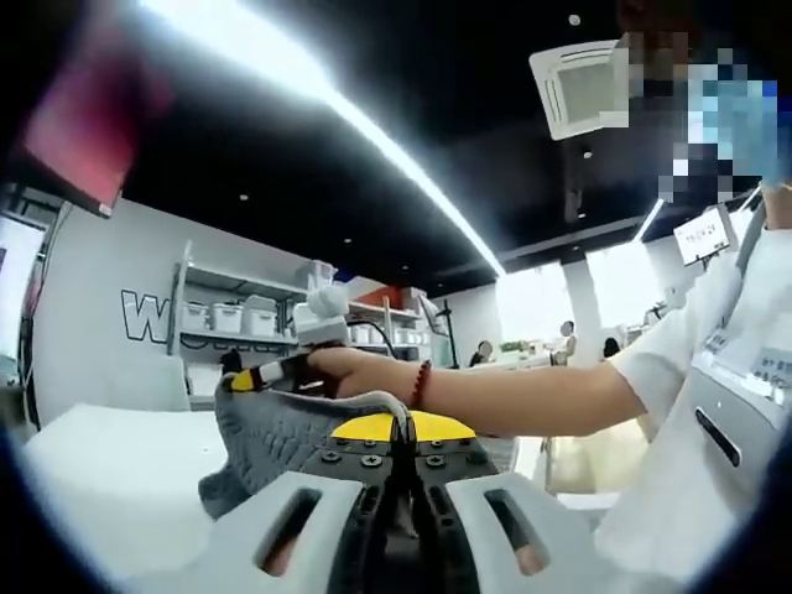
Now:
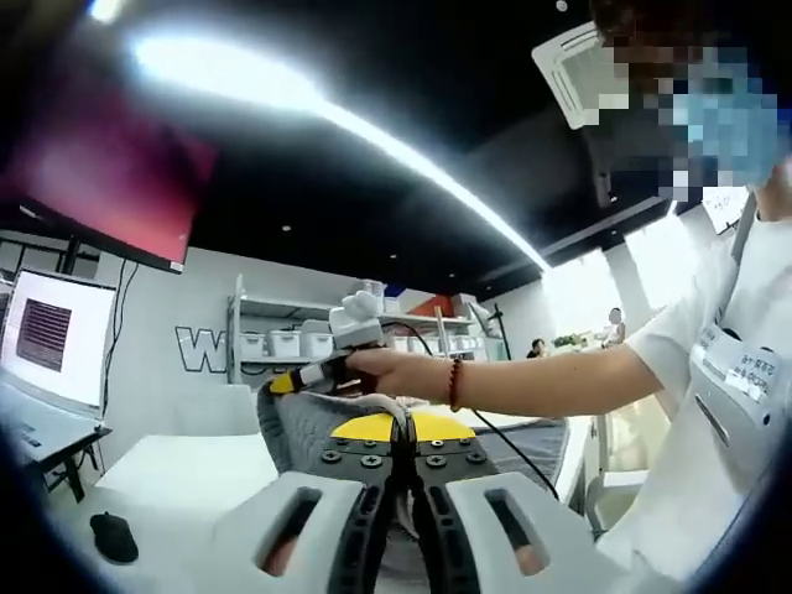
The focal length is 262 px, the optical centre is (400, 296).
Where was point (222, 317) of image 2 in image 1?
[167, 284]
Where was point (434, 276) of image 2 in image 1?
[387, 267]
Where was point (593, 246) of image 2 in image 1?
[552, 259]
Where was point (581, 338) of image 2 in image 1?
[529, 345]
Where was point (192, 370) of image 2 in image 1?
[134, 338]
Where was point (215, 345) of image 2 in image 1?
[159, 314]
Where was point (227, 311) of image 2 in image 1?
[173, 278]
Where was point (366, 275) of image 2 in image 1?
[317, 256]
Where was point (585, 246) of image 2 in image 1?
[545, 258]
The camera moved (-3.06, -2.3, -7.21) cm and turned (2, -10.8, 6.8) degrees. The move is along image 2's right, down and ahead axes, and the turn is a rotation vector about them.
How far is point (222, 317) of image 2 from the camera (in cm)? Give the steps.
Same point in image 1: (167, 284)
Lens distortion: too large to triangulate
Depth ≈ 243.8 cm
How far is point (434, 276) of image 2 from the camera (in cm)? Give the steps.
Same point in image 1: (387, 267)
Lens distortion: small
Without the rotation = (387, 267) rotated by (-2, 10.8, -6.8) degrees = (434, 275)
Parallax in y = 275 - 276 = -1 px, too small to triangulate
Depth ≈ 458.0 cm
